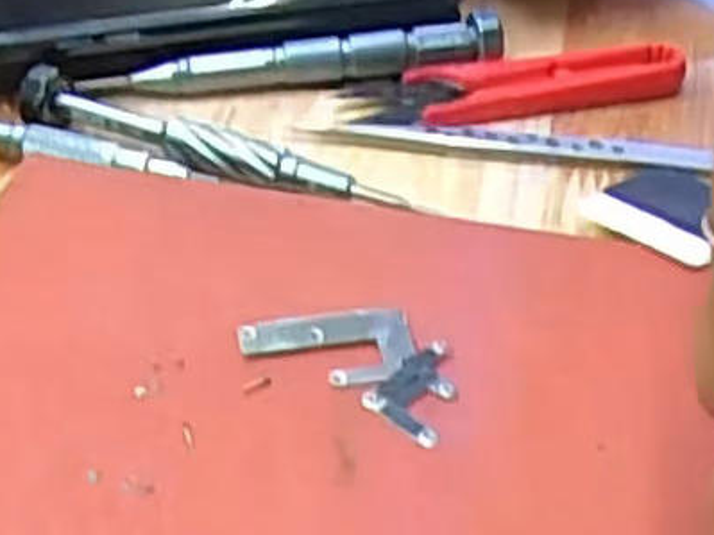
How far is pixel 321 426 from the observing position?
23.1cm

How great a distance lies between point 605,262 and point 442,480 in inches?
3.31

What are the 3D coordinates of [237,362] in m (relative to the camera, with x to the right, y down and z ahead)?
(-0.025, 0.020, 0.245)

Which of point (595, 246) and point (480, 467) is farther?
point (595, 246)

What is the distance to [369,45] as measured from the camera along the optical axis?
35.0cm

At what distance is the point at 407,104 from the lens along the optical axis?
0.346 m

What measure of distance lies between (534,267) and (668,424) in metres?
0.058

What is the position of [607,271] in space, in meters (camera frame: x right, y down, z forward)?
(0.059, 0.001, 0.275)

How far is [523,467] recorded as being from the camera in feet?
0.731

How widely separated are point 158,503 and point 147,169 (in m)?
0.116

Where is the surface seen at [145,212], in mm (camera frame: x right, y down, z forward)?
(-52, -14, 287)

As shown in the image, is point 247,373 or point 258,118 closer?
point 247,373

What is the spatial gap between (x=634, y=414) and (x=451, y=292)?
53mm

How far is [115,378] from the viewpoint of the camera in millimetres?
241

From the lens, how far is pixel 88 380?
24.1 cm

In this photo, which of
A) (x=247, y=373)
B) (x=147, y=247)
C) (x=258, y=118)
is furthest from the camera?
(x=258, y=118)

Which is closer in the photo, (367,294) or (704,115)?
(367,294)

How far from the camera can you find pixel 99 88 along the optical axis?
0.343 meters

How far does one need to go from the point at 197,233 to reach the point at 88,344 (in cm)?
4.4

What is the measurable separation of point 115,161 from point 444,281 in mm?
97

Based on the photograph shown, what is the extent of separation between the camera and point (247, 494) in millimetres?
214

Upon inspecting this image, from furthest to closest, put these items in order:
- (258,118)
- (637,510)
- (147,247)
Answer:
(258,118)
(147,247)
(637,510)

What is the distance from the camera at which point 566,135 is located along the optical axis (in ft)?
1.090
